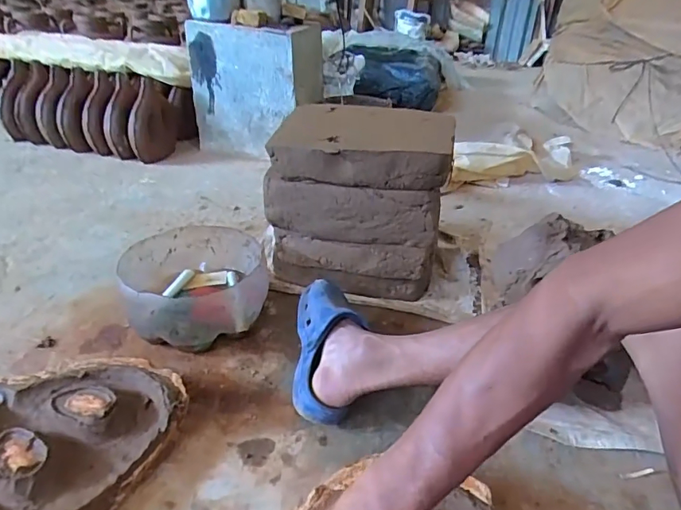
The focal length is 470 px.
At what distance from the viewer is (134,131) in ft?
4.70

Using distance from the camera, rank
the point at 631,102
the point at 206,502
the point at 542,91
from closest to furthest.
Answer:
1. the point at 206,502
2. the point at 631,102
3. the point at 542,91

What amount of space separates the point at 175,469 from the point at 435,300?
526 mm

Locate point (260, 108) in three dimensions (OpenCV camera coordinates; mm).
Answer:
(-250, -463, 1497)

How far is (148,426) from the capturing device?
2.024 feet

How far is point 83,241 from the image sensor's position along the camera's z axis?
42.36 inches

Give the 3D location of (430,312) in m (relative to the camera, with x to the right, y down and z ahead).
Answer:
(0.169, 0.109, 0.877)

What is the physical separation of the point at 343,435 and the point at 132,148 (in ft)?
3.91

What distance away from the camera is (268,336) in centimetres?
82.7

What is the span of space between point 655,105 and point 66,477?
2179 millimetres

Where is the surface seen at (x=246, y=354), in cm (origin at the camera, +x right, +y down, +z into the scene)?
(-15.5, 16.5, 78.7)

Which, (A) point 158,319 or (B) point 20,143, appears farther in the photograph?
(B) point 20,143

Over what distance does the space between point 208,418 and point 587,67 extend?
83.83 inches

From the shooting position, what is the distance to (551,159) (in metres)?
1.62

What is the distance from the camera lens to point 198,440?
64.9 cm

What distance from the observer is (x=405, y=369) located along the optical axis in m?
0.61

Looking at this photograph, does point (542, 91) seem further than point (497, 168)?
Yes

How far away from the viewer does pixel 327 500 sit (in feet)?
1.70

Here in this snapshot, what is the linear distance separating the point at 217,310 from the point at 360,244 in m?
0.27

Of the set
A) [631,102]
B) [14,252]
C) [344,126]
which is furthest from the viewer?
[631,102]

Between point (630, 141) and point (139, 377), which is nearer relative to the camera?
point (139, 377)

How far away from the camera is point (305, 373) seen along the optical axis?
0.65 meters

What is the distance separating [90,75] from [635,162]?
192.3cm
